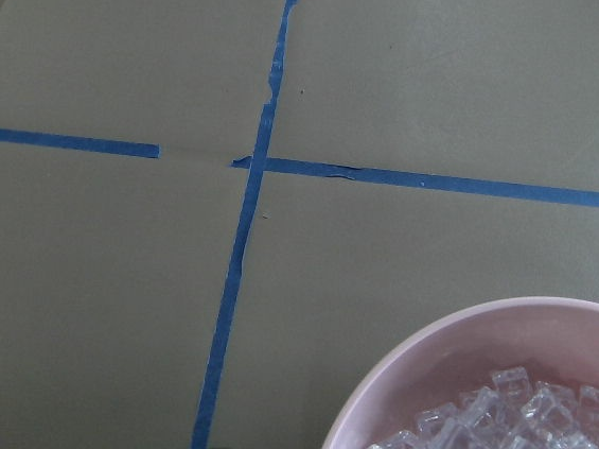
Judging by the image, how wide do you think the ice near column 512, row 382 is, in centimeters? Round it. Write numbers in words.
Two centimetres.
depth from camera for the ice near column 512, row 382
In centimeters, please. Round it. Write numbers in words.
Twenty-six centimetres.
